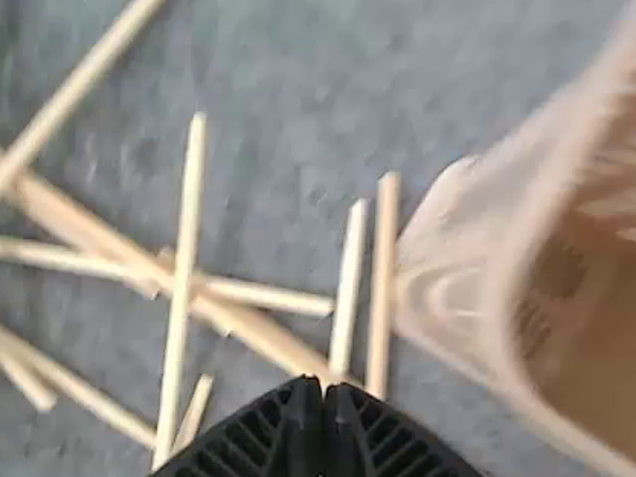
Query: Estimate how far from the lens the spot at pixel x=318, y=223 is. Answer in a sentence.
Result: The camera is 9.9 in from the spot at pixel x=318, y=223.
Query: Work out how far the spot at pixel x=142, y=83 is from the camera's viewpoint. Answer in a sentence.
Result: It's about 10.0 in away.
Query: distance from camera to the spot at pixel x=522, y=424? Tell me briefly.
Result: About 9.6 in from the camera.
